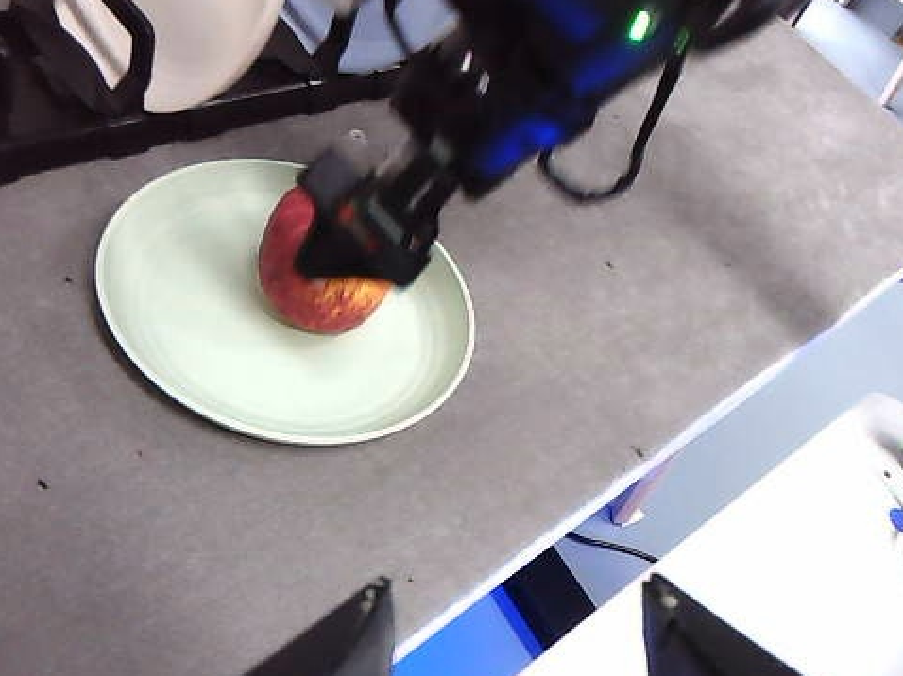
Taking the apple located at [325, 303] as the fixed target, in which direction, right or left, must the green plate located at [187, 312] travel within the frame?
right
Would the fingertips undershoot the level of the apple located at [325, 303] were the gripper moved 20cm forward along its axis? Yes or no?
yes
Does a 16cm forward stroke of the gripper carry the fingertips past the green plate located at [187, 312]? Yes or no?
no
